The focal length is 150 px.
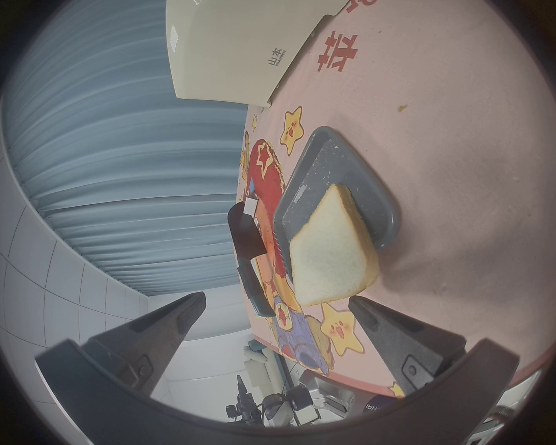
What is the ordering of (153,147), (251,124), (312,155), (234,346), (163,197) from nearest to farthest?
(312,155) < (251,124) < (153,147) < (163,197) < (234,346)

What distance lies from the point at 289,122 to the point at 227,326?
159.40 inches

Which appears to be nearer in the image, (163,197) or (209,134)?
(209,134)

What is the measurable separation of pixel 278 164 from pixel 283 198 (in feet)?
0.201

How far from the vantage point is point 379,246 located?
0.276 ft

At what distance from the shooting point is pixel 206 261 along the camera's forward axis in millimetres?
2075

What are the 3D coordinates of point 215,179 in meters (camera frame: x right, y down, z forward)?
(-0.477, -0.325, 1.073)

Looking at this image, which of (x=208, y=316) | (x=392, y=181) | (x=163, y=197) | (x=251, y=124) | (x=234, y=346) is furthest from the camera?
(x=208, y=316)

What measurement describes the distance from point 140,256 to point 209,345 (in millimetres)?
2474

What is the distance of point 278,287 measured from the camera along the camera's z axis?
27.6 cm

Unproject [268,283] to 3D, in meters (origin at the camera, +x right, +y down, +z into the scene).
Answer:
(-0.021, 0.139, 0.330)

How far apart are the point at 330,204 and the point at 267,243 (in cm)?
21.4

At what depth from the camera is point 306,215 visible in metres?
0.163

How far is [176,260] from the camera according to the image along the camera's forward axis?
1.819 meters

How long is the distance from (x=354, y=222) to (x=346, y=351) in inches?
5.34

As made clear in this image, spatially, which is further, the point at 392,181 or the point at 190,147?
the point at 190,147

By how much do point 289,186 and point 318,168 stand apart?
0.173 ft

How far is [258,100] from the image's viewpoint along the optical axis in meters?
0.206

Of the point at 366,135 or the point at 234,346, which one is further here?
the point at 234,346

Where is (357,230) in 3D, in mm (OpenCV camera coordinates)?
(48, 5, 85)

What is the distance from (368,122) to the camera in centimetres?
8.3

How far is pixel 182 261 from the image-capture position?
189.0cm

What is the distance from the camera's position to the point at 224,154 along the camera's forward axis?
0.960m
